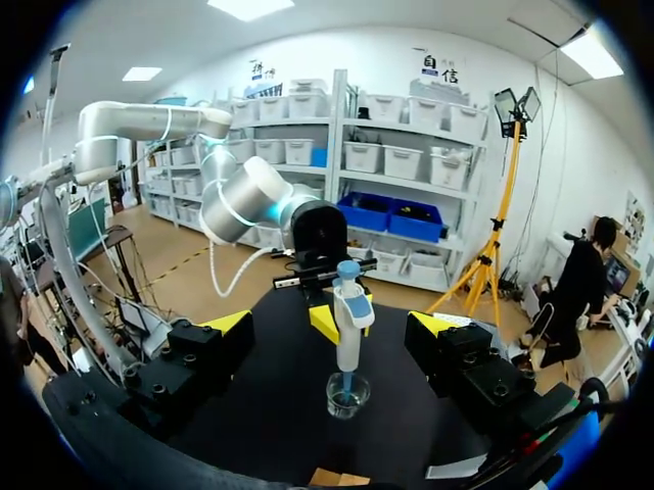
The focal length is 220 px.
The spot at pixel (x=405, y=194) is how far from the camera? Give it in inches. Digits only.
80.5
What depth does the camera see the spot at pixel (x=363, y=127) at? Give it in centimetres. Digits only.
177.6
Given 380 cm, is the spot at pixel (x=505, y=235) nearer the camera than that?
Yes.
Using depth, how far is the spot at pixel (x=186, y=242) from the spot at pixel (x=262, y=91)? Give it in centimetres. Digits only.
210.9
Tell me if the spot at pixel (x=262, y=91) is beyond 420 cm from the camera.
No.
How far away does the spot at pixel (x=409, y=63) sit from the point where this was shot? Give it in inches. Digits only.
57.9
